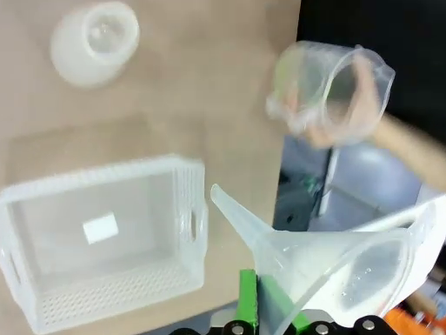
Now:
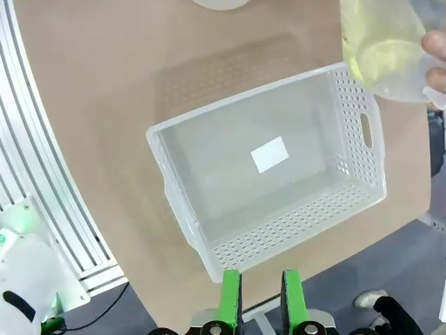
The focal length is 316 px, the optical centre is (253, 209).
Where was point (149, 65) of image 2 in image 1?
[8, 129]
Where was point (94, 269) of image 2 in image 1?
out of view
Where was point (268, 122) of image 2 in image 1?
[104, 200]
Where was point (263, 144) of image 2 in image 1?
[96, 219]
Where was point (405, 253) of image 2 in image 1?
hidden
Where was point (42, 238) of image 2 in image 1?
out of view
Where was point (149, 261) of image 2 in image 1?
out of view
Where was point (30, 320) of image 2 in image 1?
out of view
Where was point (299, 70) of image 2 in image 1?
[145, 156]
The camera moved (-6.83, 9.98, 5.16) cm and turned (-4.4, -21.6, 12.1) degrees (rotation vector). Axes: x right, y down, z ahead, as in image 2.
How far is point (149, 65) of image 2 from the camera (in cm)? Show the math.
Same point in image 1: (8, 129)
Lens distortion: too large to triangulate
Estimated depth: about 34.4 cm
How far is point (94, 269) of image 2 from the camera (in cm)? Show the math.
Same point in image 1: out of view, so can't triangulate
Estimated depth: about 54.8 cm
